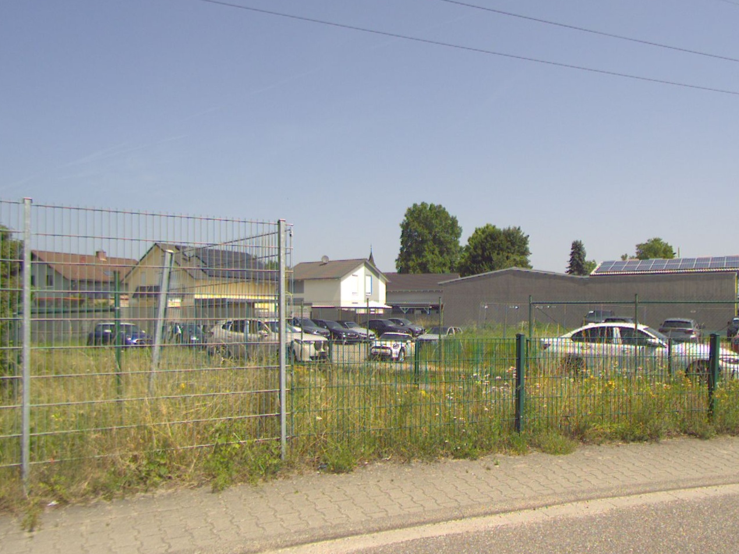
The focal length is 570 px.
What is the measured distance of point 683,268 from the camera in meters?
41.1

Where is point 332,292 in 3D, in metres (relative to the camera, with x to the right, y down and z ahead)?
(-3.98, 1.65, 62.45)

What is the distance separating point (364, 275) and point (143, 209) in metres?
61.4

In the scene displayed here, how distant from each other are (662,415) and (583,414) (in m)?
1.01

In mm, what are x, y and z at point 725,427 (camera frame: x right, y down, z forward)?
(4056, 1645, 6256)

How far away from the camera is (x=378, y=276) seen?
68138 mm

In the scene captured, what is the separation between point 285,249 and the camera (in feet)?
16.6

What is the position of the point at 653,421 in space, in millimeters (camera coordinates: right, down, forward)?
(3092, 1511, 6010)

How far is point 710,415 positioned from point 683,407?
0.37m

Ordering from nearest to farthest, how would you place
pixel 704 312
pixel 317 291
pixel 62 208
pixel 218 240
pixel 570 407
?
pixel 62 208
pixel 218 240
pixel 570 407
pixel 704 312
pixel 317 291

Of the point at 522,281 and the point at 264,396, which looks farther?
the point at 522,281

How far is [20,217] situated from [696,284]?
4487 centimetres

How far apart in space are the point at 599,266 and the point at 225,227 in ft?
146

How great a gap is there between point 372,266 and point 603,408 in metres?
60.9

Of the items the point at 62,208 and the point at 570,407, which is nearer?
the point at 62,208

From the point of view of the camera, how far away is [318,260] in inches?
2659

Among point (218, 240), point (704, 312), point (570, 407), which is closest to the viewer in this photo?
point (218, 240)

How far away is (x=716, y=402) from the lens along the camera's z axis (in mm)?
6219

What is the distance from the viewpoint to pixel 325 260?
66.8 metres

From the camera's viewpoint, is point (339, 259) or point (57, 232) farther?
point (339, 259)

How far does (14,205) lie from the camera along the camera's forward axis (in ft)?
13.8

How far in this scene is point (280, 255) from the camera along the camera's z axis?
5109 mm

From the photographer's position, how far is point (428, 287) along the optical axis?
77.8 meters
